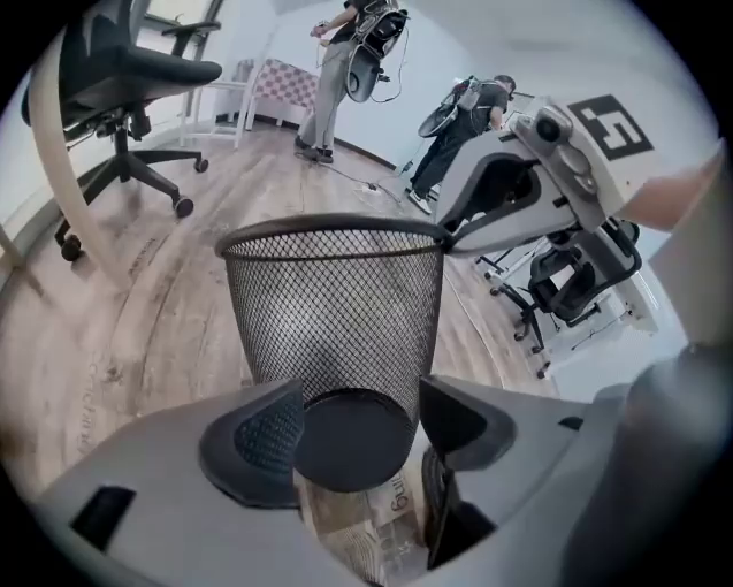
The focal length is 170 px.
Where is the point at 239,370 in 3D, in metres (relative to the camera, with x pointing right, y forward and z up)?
(-0.230, 0.259, -0.141)

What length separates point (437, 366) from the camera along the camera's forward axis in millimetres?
493

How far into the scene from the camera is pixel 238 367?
0.852 feet

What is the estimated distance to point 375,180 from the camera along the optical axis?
5.162 ft

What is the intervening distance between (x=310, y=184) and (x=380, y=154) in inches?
92.35

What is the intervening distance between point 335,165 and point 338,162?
14.9cm

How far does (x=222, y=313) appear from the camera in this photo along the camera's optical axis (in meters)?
0.296

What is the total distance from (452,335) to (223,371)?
701mm

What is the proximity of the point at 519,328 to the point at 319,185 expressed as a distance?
174.4 centimetres

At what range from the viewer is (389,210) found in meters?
1.147

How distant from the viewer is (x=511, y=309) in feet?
4.207

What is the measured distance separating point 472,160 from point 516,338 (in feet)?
4.356

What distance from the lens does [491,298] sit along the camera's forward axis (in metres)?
1.134

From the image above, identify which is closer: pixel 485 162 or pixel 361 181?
pixel 485 162

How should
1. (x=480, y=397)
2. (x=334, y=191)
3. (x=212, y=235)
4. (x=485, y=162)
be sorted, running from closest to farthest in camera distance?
(x=480, y=397), (x=485, y=162), (x=212, y=235), (x=334, y=191)

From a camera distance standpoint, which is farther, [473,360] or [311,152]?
[311,152]

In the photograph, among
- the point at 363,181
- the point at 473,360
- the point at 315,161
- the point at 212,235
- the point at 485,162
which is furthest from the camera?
the point at 363,181

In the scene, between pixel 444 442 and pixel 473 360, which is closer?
pixel 444 442

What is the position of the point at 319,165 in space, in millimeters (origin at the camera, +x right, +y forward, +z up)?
(-360, 1143, 1000)

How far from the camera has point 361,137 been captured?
212.2 cm

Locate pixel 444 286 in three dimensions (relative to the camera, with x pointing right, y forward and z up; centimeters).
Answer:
(39.4, 83.6, 3.8)

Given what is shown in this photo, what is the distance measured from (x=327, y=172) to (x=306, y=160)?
0.211m

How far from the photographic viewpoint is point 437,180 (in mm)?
1635
